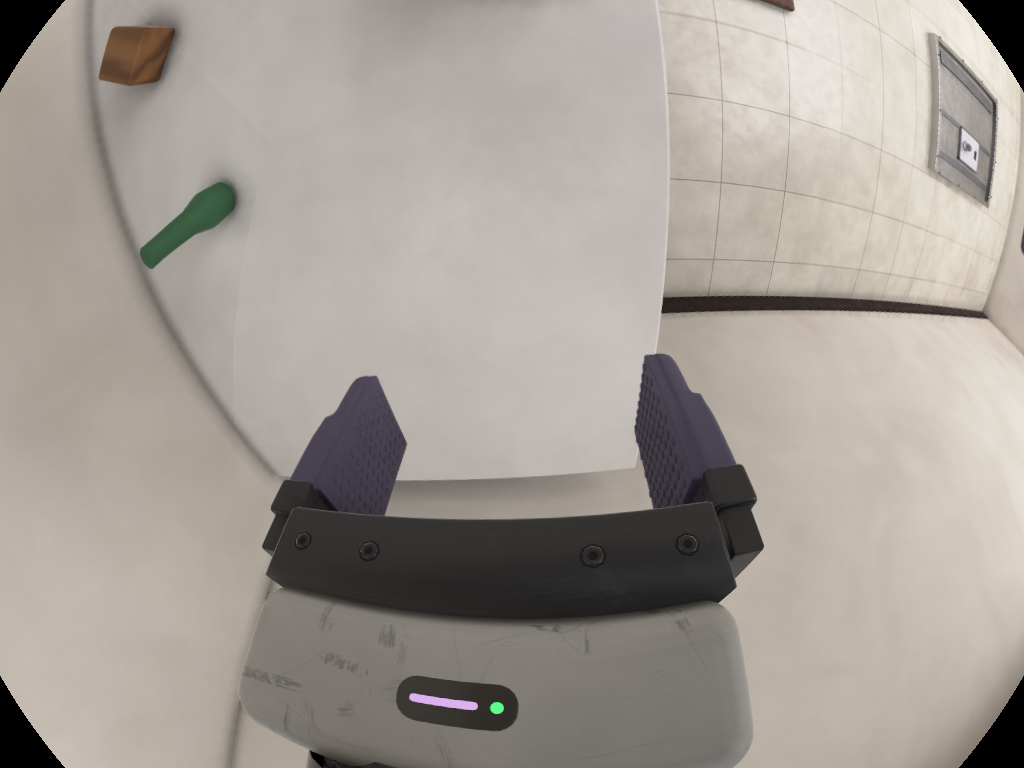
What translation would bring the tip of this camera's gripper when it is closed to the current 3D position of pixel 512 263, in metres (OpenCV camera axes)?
(0.001, -0.140, 0.243)

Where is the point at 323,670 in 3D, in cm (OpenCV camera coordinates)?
(-3.3, 4.9, 4.1)

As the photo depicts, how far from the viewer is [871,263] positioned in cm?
101.1

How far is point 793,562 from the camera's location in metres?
0.48

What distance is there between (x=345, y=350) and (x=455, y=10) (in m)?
0.43

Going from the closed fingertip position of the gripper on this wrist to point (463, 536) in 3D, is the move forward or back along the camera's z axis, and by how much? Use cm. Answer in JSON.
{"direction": "back", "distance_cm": 6.8}

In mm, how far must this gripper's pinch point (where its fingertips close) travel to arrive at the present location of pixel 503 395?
370

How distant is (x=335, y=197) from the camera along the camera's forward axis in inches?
12.56

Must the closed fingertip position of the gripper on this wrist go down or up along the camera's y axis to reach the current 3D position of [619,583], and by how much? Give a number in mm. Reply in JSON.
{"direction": "down", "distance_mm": 26}

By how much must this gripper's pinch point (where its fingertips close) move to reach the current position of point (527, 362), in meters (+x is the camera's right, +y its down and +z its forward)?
(0.021, -0.036, 0.331)

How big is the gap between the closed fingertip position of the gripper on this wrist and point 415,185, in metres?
0.30

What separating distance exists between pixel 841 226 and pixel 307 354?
188.7 centimetres

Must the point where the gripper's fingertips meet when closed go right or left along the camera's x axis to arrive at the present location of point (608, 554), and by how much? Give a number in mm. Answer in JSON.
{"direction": "right", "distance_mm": 17}

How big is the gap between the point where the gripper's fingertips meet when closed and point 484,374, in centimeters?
34.9

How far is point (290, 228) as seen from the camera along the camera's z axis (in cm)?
33.8

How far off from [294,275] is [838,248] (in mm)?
1882

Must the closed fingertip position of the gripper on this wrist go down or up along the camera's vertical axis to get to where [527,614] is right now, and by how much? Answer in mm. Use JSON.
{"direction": "down", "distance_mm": 30}

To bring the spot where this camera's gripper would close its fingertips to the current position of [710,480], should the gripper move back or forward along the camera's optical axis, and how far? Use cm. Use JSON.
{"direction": "back", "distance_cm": 6.1}

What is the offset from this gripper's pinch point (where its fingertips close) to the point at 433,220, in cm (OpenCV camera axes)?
(-8.3, -18.1, 21.1)

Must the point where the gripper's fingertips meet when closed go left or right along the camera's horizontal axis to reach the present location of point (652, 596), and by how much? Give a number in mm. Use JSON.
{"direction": "right", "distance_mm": 24}
